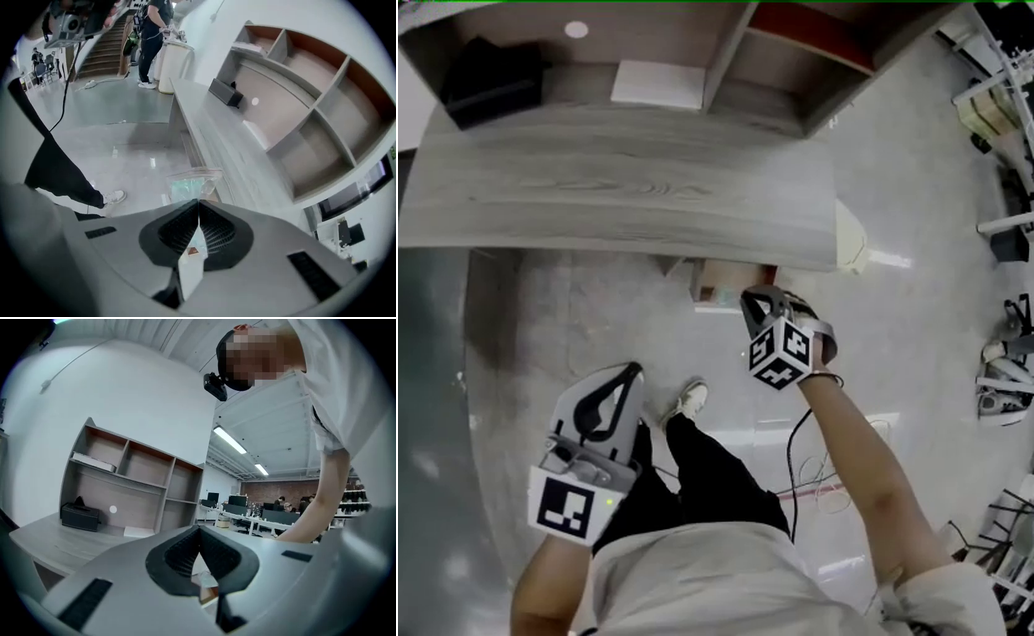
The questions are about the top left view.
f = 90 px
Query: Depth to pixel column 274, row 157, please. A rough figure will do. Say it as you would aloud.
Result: Three hundred eighty-eight millimetres.
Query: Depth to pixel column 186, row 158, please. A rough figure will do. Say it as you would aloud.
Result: One thousand thirty millimetres.
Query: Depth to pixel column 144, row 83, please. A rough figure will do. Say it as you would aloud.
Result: One thousand one hundred three millimetres.
